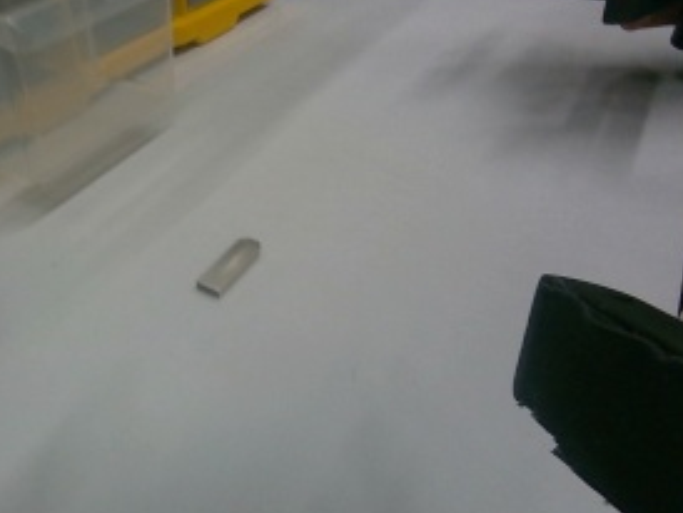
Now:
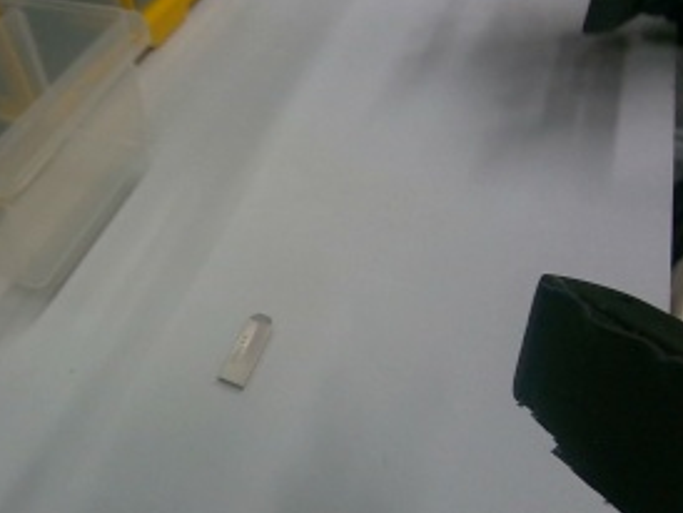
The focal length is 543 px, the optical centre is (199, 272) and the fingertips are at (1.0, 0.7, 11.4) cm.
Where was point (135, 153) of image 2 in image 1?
[160, 105]
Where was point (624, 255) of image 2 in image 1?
[635, 242]
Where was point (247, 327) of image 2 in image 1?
[235, 250]
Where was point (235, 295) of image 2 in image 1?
[229, 222]
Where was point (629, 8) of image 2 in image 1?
[648, 1]
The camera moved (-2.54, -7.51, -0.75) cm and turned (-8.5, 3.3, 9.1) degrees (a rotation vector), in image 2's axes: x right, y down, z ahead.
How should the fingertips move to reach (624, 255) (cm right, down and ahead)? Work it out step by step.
In image 1: (635, 242)
Lens distortion: small
Corrected for the turn = (635, 242) rotated by (8.5, -3.3, -9.1) degrees = (581, 97)
Disparity in y = 97 - 255 = -158 px
Pixels from centre = 97 - 272 = -175 px
Depth = (focal length * move down - pixels from centre * move ahead) / disparity = (543 * (-7.51) - (-175) * (-0.75)) / (-158) = (-4077.93 - 131.25) / (-158) = -4209.18 / (-158) = 26.6 cm
Right of the camera ≈ 21.1 cm
Down from the camera ≈ -0.8 cm
Offset = (right, down, depth) - fingertips = (21.1, -0.8, 26.6) - (1.0, 0.7, 11.4) = (20.1, -1.5, 15.2) cm
Between the fingers? no
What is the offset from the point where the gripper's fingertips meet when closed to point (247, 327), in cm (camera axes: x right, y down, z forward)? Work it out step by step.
In image 1: (235, 250)
Lens distortion: small
Corrected for the turn = (235, 250) rotated by (8.5, -3.3, -9.1) degrees = (194, 166)
Disparity in y = 166 - 327 = -161 px
Pixels from centre = 166 - 272 = -106 px
Depth = (focal length * move down - pixels from centre * move ahead) / disparity = (543 * (-7.51) - (-106) * (-0.75)) / (-161) = (-4077.93 - 79.5) / (-161) = -4157.43 / (-161) = 25.8 cm
Right of the camera = (x - centre x) * depth / focal length = (247 - 199) * 25.8 / 543 = 2.3 cm
Down from the camera = (y - centre y) * depth / focal length = (327 - 272) * 25.8 / 543 = 2.6 cm
Offset = (right, down, depth) - fingertips = (2.3, 2.6, 25.8) - (1.0, 0.7, 11.4) = (1.3, 1.9, 14.4) cm
Between the fingers? no
